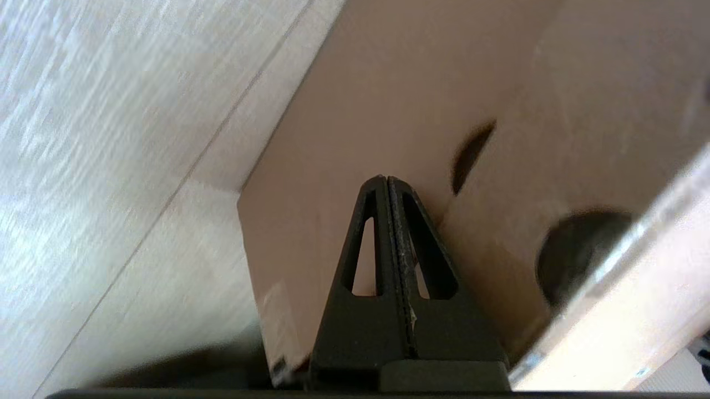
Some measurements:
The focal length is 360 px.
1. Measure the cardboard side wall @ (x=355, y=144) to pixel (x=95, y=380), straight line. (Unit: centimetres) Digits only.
44.1
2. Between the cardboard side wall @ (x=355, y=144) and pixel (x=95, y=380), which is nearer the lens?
cardboard side wall @ (x=355, y=144)
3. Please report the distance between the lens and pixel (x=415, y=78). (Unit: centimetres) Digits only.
14.6
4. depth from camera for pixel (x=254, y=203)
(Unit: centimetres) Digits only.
24.8
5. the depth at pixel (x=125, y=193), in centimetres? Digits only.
23.4
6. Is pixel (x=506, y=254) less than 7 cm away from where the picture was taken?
Nope
